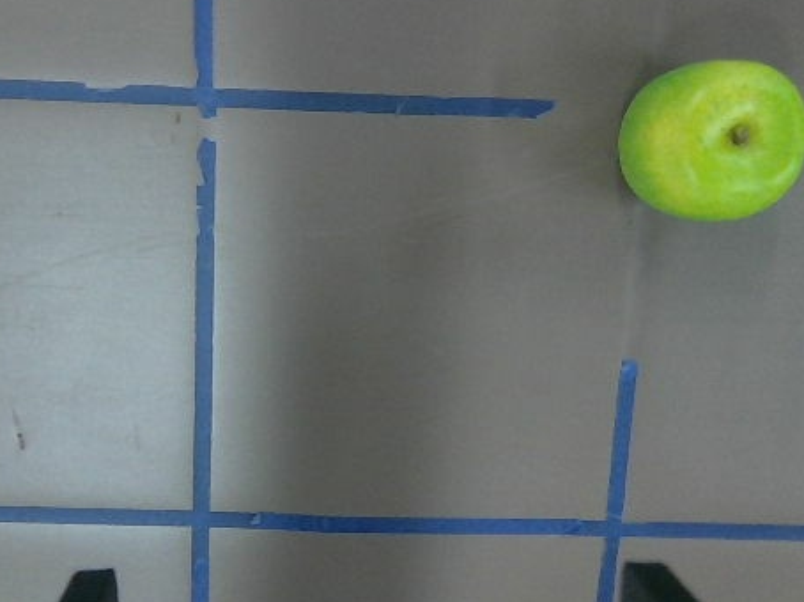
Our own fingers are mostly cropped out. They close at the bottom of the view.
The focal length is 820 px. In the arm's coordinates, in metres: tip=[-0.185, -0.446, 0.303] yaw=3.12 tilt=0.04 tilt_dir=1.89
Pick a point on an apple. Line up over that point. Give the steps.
Apple: pixel (716, 140)
Spot straight below the gripper: (315, 313)
Error right in the picture ~ 0.186 m
Error up in the picture ~ 0.090 m
Picture right, in the arm's axes = (cos(yaw), sin(yaw)) = (cos(3.12), sin(3.12)) = (-1.000, 0.022)
Picture up, in the arm's axes = (-sin(yaw), cos(yaw)) = (-0.022, -1.000)
Move = error right * picture right + error up * picture up = 0.186 * (-1.000, 0.022) + 0.090 * (-0.022, -1.000) = (-0.188, -0.086) m
Target = tip + move = (-0.185, -0.446) + (-0.188, -0.086) = (-0.373, -0.532) m
Length of the move = sqrt((-0.188)**2 + (-0.086)**2) = 0.207 m
Lined up already (within 0.02 m)? 0.207 >= 0.02, so no
